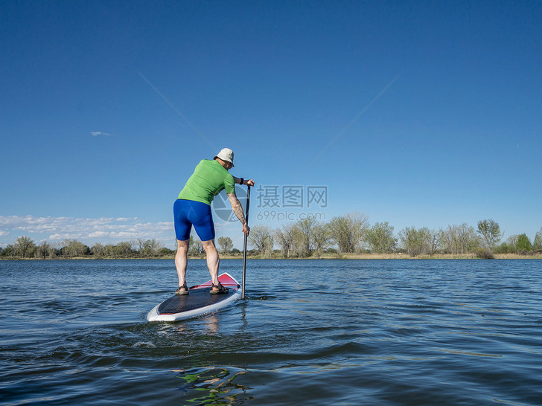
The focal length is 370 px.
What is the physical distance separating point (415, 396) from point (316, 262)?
5182cm

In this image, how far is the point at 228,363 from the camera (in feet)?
11.2

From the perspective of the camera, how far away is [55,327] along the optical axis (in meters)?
5.25

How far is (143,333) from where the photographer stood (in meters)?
4.69

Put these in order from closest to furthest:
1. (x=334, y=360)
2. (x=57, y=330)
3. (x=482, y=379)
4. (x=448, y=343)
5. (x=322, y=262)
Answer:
(x=482, y=379)
(x=334, y=360)
(x=448, y=343)
(x=57, y=330)
(x=322, y=262)

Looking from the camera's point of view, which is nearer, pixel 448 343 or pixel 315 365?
pixel 315 365

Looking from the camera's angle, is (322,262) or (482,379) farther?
(322,262)

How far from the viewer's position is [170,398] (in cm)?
255

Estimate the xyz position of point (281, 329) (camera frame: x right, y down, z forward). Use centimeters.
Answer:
(14, 171, 494)

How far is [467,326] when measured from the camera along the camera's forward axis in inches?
207

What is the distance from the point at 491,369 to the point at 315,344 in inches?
66.8

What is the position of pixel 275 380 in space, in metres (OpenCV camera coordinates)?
(0.04, 1.44, 2.96)

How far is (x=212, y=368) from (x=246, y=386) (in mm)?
554

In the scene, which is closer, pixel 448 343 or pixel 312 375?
pixel 312 375

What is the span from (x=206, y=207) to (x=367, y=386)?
4527mm

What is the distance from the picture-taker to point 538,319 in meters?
5.81

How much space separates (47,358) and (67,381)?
0.89 metres

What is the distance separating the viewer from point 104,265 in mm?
49322

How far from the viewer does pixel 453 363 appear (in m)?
3.44

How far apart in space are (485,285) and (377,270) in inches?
516

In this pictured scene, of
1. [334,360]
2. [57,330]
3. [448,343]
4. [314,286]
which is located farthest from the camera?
[314,286]

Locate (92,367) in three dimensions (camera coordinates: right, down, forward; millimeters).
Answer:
(-1627, 1505, 3334)

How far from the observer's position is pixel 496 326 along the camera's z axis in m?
5.22
